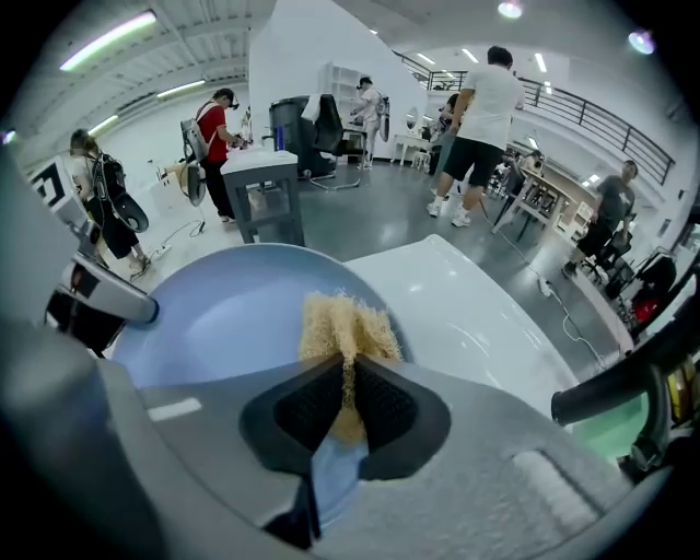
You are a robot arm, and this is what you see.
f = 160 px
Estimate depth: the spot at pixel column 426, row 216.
I'd say 148.6 centimetres.

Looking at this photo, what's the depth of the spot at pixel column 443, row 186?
Maybe 130.0 centimetres.

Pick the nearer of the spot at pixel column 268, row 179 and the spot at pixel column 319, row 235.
It looks like the spot at pixel column 268, row 179 is nearer.

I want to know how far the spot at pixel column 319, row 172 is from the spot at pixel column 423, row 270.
227.3 centimetres

